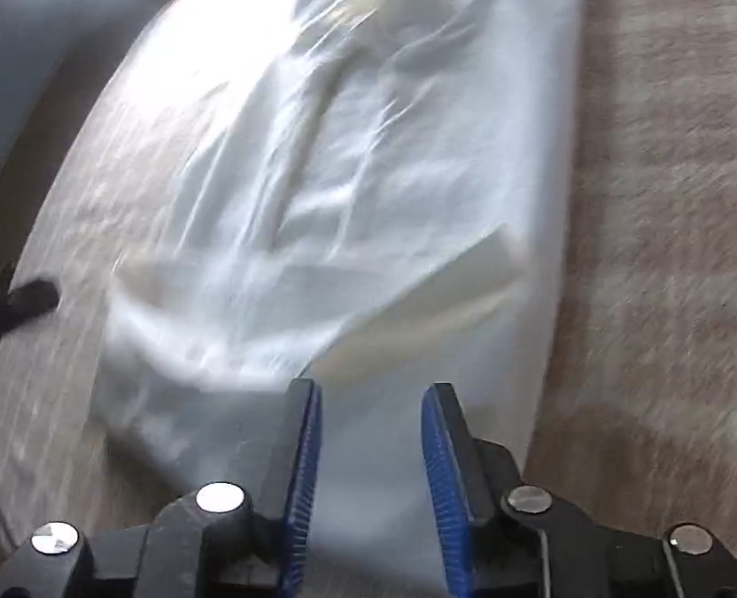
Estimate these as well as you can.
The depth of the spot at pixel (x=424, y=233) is 0.197 m.
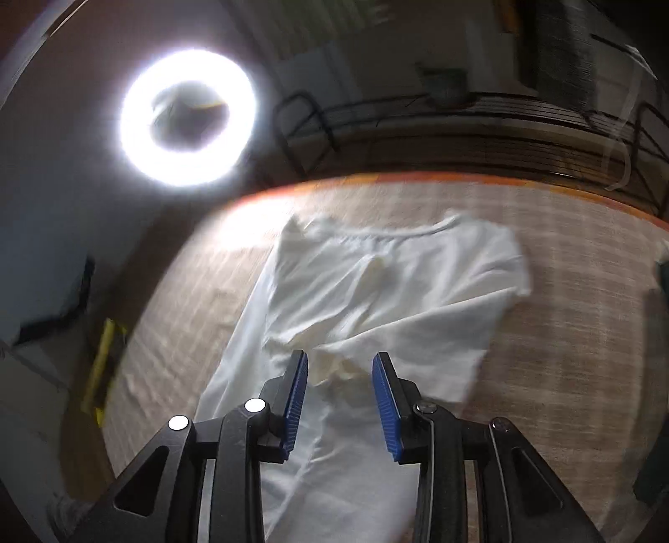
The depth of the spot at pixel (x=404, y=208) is 0.269 m.
